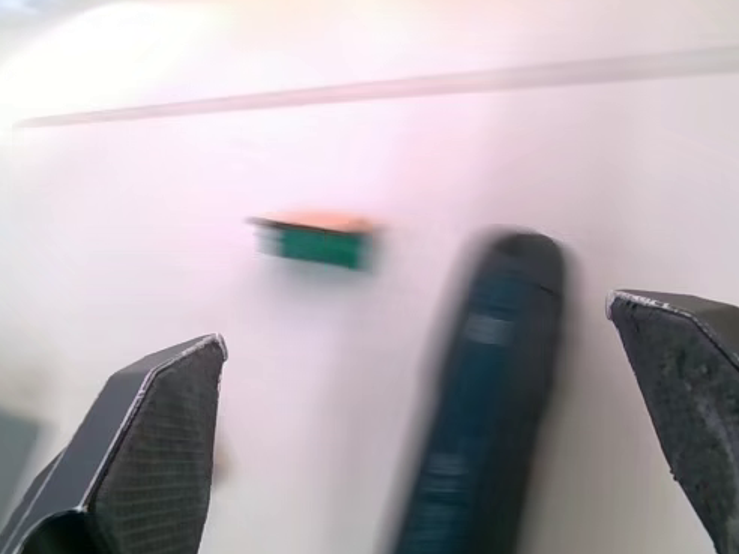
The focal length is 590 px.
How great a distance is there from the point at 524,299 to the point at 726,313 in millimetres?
107

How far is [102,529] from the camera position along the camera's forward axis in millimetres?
60

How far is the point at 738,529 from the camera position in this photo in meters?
0.068

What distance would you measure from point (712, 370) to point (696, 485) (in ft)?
0.060

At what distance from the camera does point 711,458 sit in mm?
73

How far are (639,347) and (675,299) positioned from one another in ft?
0.035

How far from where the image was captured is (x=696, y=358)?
76mm

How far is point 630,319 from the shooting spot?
9.9cm

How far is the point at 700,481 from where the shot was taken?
77 millimetres

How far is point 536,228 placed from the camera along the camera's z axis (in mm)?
230

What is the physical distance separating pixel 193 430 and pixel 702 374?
0.071 metres

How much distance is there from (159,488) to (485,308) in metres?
0.132

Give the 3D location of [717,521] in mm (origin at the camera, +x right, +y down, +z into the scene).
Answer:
(45, 32, 73)

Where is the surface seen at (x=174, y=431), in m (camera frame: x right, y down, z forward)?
(-0.027, 0.021, 0.079)

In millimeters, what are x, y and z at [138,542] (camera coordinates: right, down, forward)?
(-27, 31, 66)

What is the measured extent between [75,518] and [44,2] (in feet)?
1.972

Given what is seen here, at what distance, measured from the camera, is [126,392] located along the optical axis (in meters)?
0.075

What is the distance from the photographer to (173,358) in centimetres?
8.6
